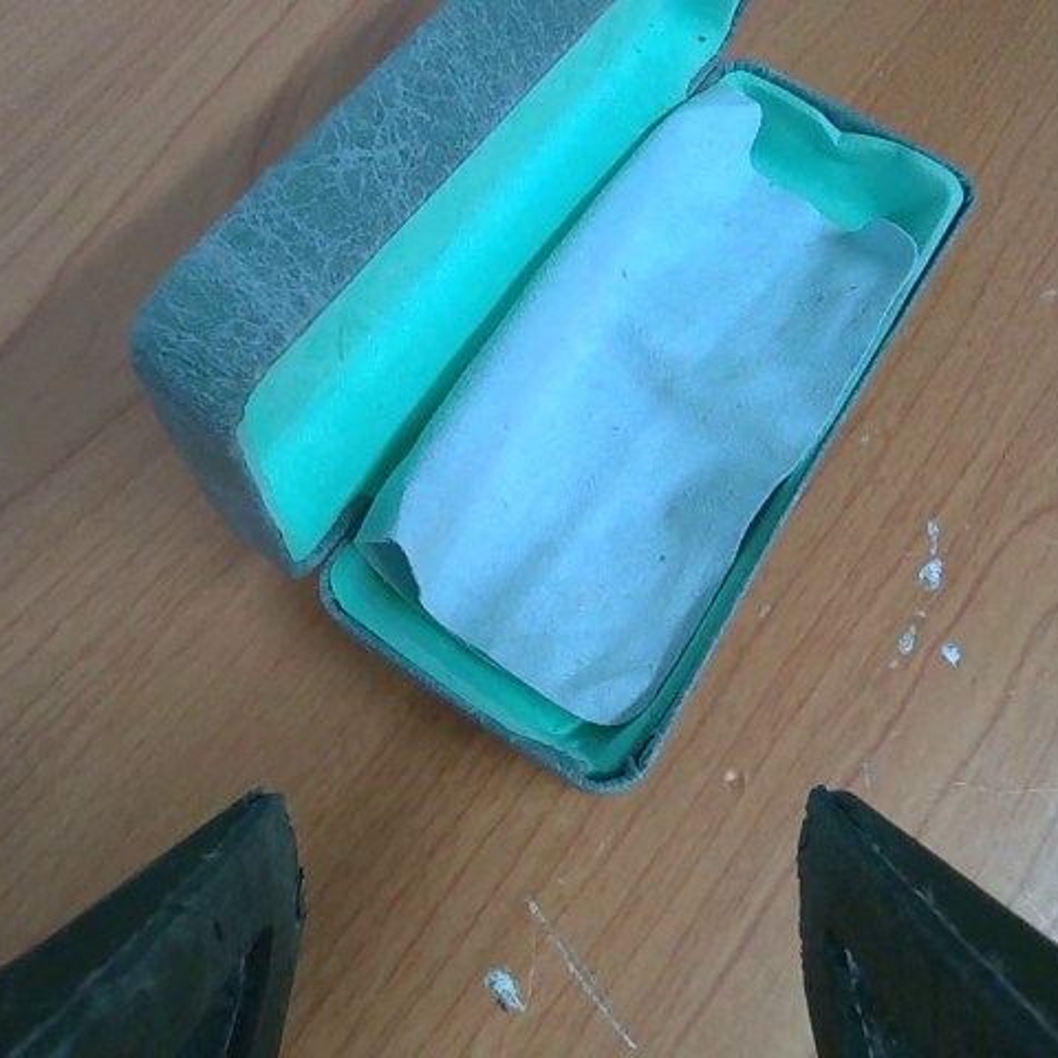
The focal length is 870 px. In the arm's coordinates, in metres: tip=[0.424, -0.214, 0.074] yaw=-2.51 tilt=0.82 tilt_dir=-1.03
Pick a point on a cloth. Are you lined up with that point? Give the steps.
Cloth: at (569, 508)
Going straight down, the gripper lands at: (514, 859)
Error right in the picture: about 0.010 m
Error up in the picture: about 0.065 m
Picture right, in the arm's axes = (cos(yaw), sin(yaw)) = (cos(-2.51), sin(-2.51)) = (-0.807, -0.590)
Picture up, in the arm's axes = (-sin(yaw), cos(yaw)) = (0.590, -0.807)
Move = error right * picture right + error up * picture up = 0.010 * (-0.807, -0.590) + 0.065 * (0.590, -0.807) = (0.030, -0.058) m
Target = tip + move = (0.424, -0.214) + (0.030, -0.058) = (0.454, -0.272) m
Distance to move = sqrt(0.030^2 + (-0.058)^2) = 0.065 m
Lined up (within 0.02 m)? 0.065 >= 0.02, so no
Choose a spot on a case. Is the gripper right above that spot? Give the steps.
Case: at (305, 340)
Going straight down, the gripper lands at: (514, 859)
Error right in the picture: about -0.027 m
Error up in the picture: about 0.051 m
Picture right, in the arm's axes = (cos(yaw), sin(yaw)) = (cos(-2.51), sin(-2.51)) = (-0.807, -0.590)
Picture up, in the arm's axes = (-sin(yaw), cos(yaw)) = (0.590, -0.807)
Move = error right * picture right + error up * picture up = -0.027 * (-0.807, -0.590) + 0.051 * (0.590, -0.807) = (0.052, -0.025) m
Target = tip + move = (0.424, -0.214) + (0.052, -0.025) = (0.476, -0.239) m
Distance to move = sqrt(0.052^2 + (-0.025)^2) = 0.058 m
Lined up (within 0.02 m)? 0.058 >= 0.02, so no
